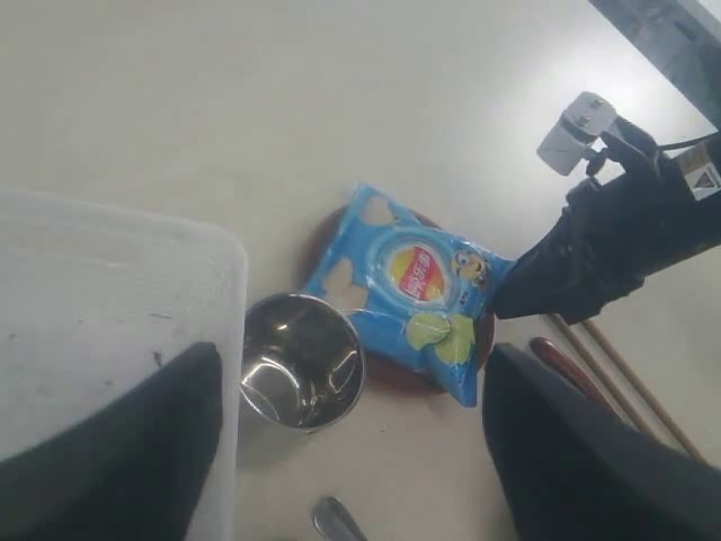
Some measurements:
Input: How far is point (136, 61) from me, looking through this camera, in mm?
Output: 423 mm.
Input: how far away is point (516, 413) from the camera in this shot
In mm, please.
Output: 101 mm.
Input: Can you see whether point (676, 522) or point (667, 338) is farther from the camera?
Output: Point (667, 338).
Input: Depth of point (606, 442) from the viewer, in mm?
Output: 78 mm.
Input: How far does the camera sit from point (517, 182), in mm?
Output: 533 mm.
